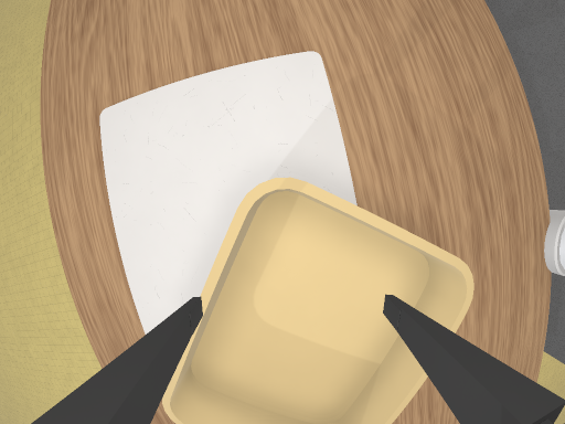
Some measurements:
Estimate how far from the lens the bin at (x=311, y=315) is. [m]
0.259 meters

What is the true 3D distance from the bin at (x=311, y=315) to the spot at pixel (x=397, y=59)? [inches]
10.9 inches

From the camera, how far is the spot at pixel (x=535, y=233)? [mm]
258 millimeters

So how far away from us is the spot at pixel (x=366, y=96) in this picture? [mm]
252 millimeters

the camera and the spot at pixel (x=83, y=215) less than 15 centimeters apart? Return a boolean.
false

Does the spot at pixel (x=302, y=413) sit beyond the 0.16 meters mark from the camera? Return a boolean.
true

